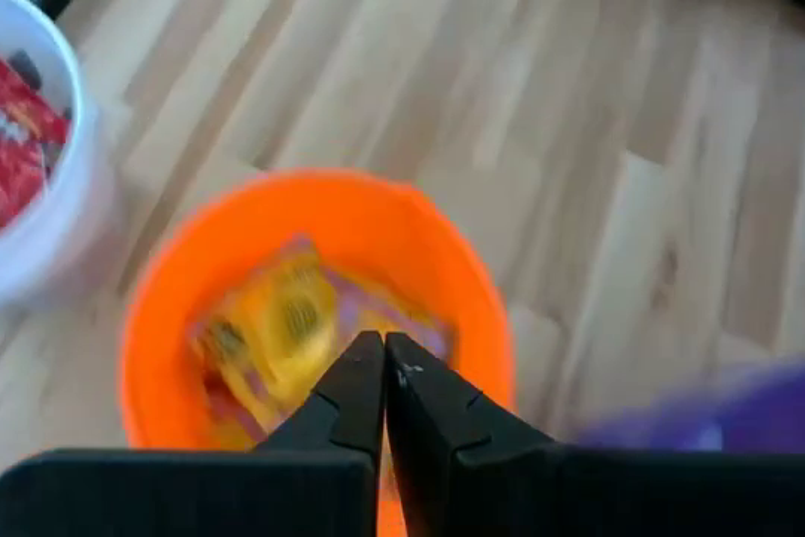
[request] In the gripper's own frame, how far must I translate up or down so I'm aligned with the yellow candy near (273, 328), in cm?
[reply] It's 4 cm down in the gripper's frame.
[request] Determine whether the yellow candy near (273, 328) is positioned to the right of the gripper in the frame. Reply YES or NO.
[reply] NO.
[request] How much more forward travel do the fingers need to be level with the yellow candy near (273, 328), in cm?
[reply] The yellow candy near (273, 328): 10 cm.
